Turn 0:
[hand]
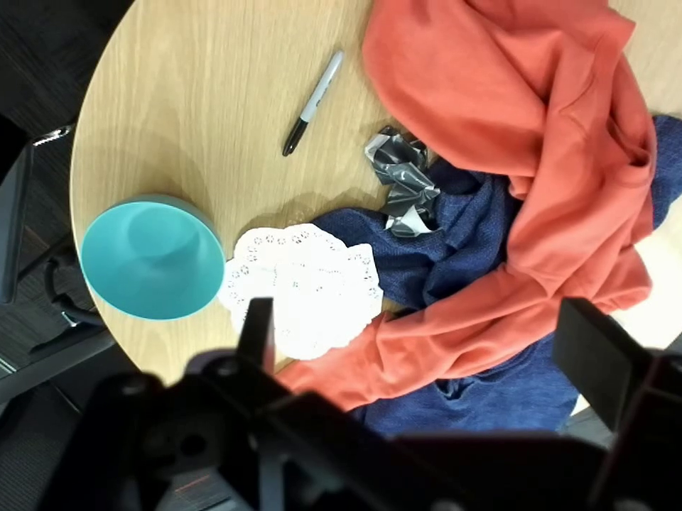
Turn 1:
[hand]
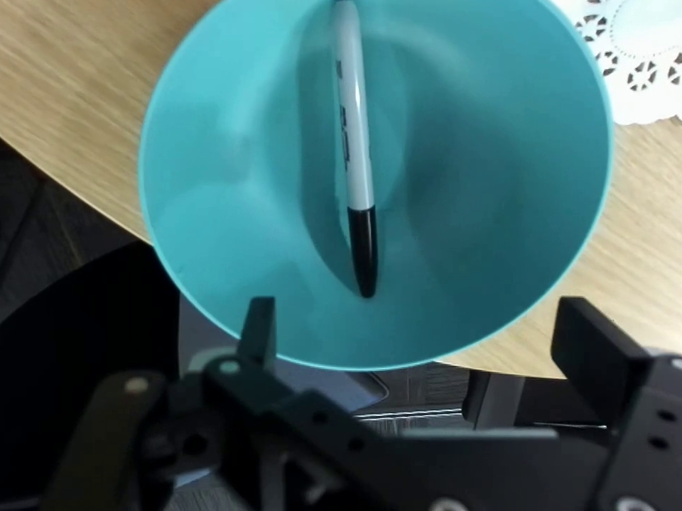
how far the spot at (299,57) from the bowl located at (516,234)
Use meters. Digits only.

0.110

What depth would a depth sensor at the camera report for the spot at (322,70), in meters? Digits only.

0.207

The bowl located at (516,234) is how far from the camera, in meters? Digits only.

0.210

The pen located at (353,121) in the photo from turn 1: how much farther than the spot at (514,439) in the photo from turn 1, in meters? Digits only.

0.107

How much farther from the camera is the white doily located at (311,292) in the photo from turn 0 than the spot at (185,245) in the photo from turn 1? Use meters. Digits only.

0.514

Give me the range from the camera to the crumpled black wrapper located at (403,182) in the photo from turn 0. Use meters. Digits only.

0.624

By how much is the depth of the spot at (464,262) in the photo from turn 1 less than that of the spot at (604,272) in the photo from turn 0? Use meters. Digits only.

0.417

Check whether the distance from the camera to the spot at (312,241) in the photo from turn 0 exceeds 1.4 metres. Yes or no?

no

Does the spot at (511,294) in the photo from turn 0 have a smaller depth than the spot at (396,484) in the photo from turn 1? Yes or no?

no

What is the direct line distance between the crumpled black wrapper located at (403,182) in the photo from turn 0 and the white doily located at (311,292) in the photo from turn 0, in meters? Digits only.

0.194

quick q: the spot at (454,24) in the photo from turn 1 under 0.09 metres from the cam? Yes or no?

no

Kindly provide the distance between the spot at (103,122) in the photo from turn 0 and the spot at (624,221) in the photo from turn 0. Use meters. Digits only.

0.591

